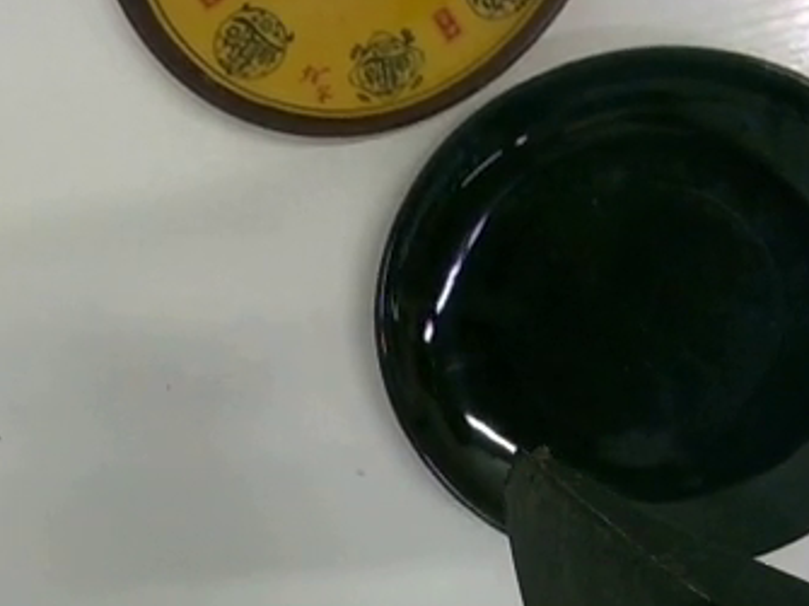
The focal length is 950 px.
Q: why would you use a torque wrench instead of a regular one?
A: A torque wrench lets you tighten a fastener to a set torque so you don't over- or under-tighten it.
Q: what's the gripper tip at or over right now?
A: The dark gripper tip is at the rim of the shiny black dish, overlapping it in view.
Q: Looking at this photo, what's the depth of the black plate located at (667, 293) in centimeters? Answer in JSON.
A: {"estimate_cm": 27.0}
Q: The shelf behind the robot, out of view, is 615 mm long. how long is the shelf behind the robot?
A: The shelf is 615 mm long.
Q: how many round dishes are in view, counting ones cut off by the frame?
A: two
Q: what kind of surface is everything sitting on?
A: It's a plain, smooth white surface.
